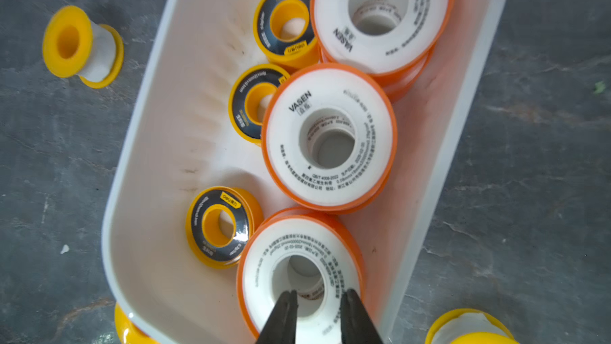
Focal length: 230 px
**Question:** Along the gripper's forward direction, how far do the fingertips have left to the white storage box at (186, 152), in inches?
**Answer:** 3.5 in.

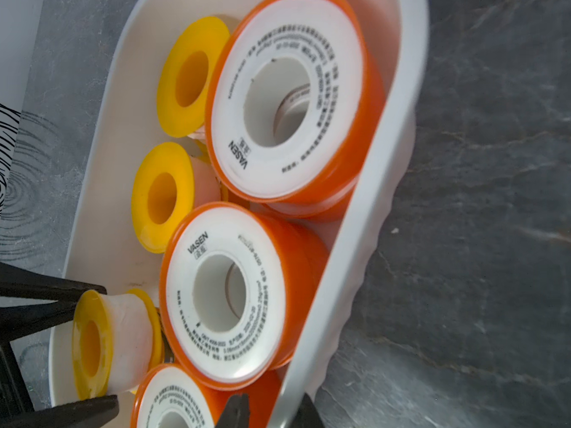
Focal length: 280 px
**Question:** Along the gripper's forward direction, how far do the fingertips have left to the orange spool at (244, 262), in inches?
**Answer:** 1.3 in.

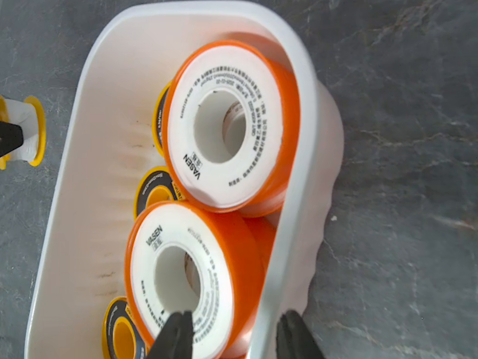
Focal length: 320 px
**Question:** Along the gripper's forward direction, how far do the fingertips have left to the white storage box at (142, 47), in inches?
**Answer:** 5.3 in.

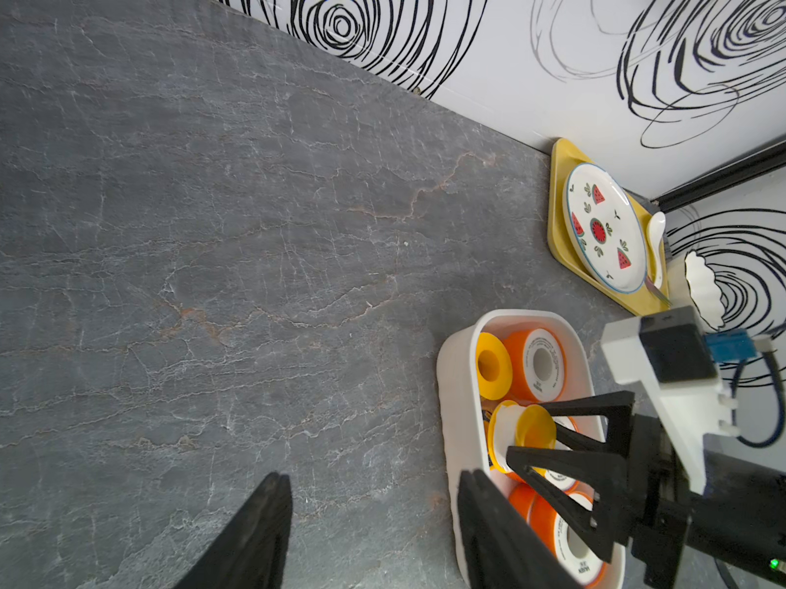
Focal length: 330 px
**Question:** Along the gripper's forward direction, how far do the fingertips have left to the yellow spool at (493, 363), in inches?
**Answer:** 7.6 in.

